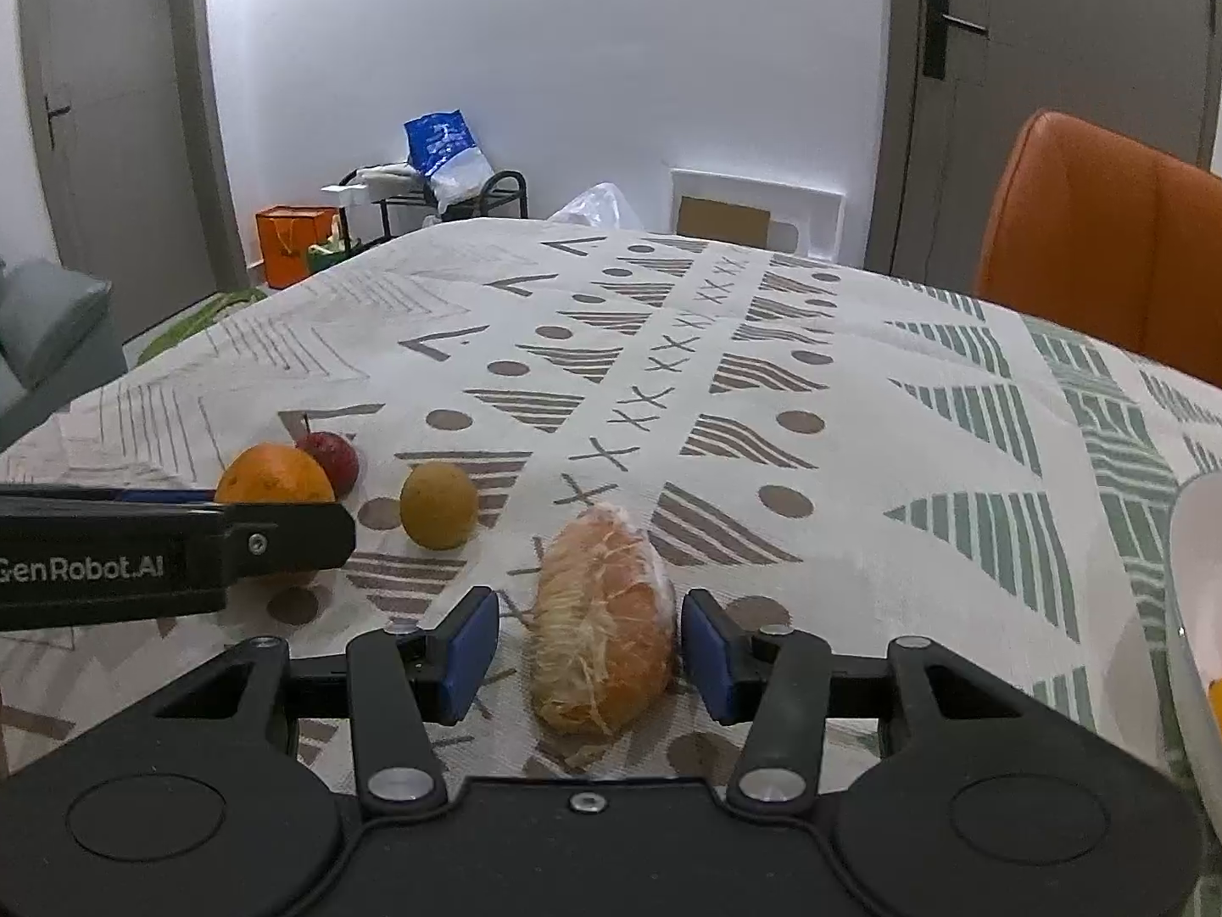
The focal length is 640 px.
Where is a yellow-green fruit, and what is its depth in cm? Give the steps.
Pixel: (440, 505)
Opposite edges: (438, 462), (438, 549)
Apparent span = 549 − 462 = 87 px
Physical span ≈ 2.7 cm
Distance = focal length × physical span ÷ apparent span = 640 × 2.7 ÷ 87 = 19.9 cm
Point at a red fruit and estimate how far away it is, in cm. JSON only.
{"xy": [346, 474], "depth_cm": 20.8}
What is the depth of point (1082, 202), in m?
0.45
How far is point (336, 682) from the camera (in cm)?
8.4
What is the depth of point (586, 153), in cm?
166.0
